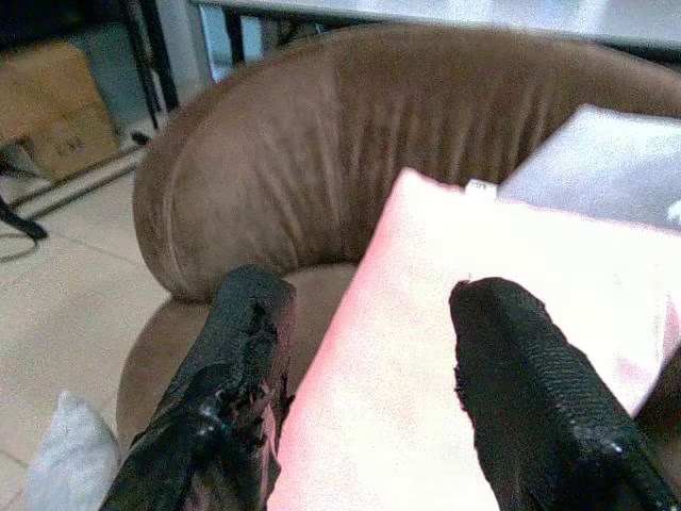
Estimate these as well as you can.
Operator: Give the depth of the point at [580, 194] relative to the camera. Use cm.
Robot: 45.4cm
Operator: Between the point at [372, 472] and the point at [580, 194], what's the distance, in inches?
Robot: 13.5in
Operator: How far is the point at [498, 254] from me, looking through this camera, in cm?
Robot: 35.7cm
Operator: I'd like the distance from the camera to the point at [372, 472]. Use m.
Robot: 0.338m
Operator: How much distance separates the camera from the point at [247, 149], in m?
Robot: 0.621m
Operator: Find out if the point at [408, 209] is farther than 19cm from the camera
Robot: Yep
